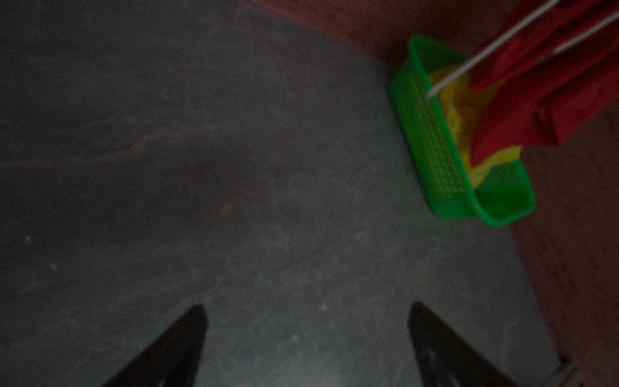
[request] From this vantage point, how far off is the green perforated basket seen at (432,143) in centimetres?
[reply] 40.4 centimetres
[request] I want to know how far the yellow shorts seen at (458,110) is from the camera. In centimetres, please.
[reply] 40.2 centimetres
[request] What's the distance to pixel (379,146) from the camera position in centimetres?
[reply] 43.3 centimetres
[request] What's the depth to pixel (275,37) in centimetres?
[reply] 38.9 centimetres
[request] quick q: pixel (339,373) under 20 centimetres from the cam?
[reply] No
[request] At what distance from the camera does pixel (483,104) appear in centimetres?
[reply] 39.0 centimetres
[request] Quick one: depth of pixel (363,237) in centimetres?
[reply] 34.5 centimetres
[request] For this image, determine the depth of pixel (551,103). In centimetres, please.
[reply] 30.3 centimetres
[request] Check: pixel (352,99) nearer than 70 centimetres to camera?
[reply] Yes
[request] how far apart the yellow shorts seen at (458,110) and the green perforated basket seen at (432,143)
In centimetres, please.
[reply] 7.4 centimetres
